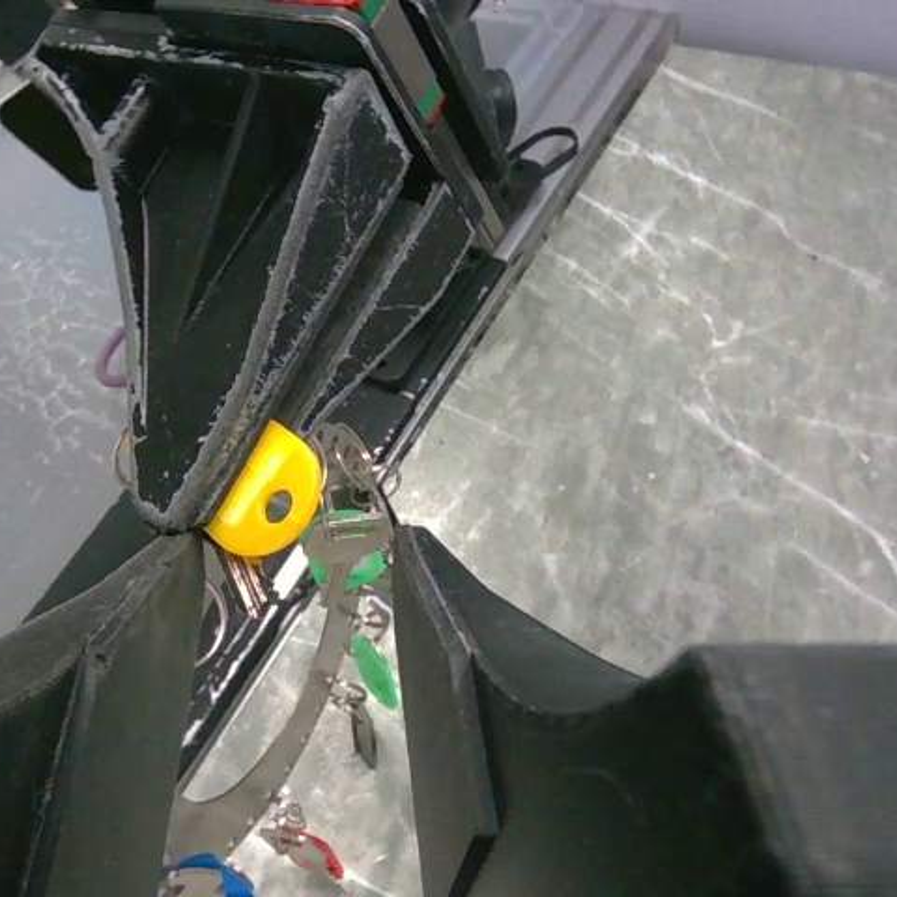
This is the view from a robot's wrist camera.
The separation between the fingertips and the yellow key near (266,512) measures 15 millimeters.
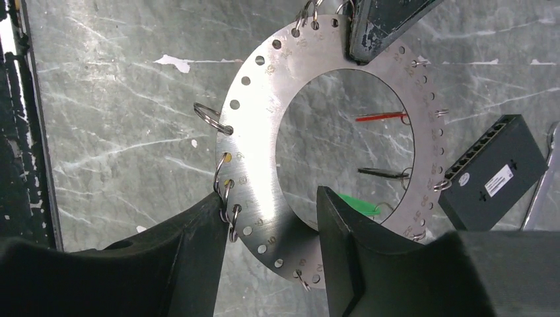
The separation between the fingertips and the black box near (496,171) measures 375 millimeters.
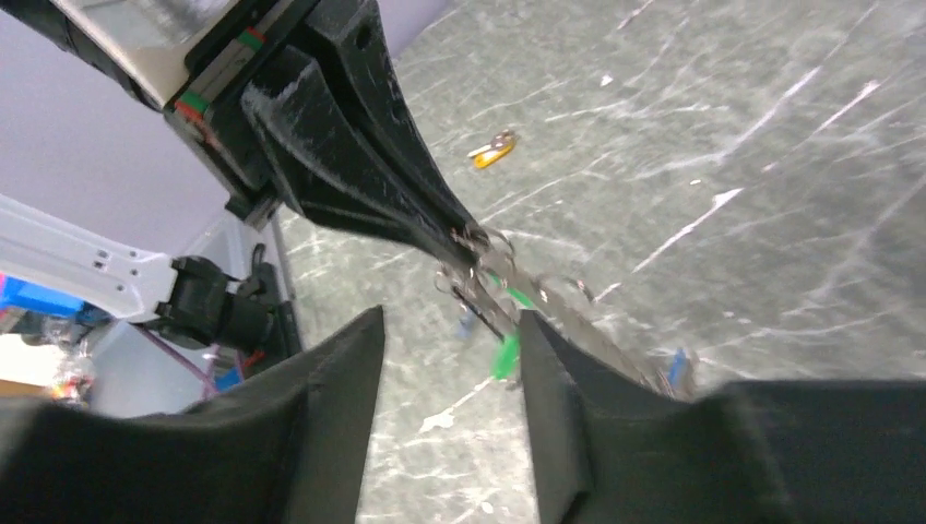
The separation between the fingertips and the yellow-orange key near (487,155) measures 384 millimeters.
